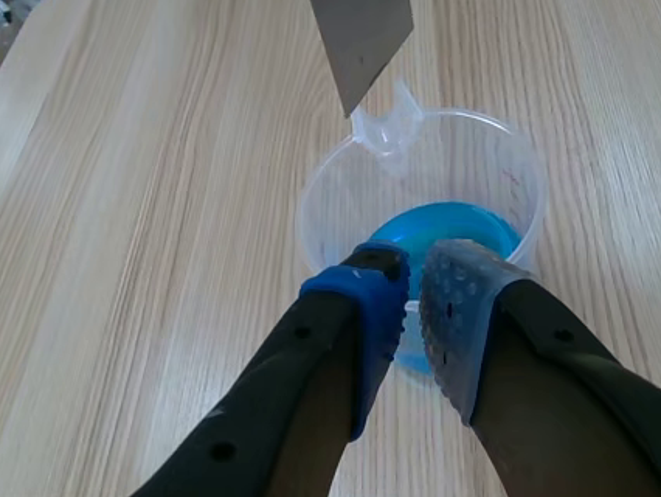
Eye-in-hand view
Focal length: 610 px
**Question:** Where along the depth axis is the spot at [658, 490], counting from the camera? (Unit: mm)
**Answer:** 62 mm

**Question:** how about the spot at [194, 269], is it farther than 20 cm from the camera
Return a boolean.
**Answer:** True

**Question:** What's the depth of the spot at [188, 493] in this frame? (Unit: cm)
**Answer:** 6.2 cm

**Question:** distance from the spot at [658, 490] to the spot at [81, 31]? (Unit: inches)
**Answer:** 24.3 in

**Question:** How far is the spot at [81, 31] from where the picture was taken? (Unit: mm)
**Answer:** 573 mm

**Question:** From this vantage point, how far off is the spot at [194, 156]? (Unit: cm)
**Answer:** 41.6 cm

